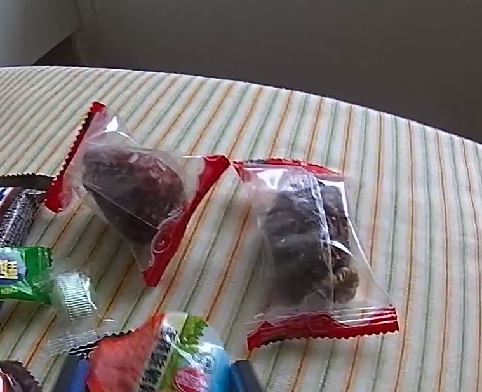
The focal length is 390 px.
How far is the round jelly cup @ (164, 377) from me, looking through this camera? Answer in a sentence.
It's 9.9 cm away.
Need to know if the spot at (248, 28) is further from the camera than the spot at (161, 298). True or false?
True
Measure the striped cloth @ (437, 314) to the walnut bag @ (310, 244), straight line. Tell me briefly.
About 6.6 cm, straight-line.
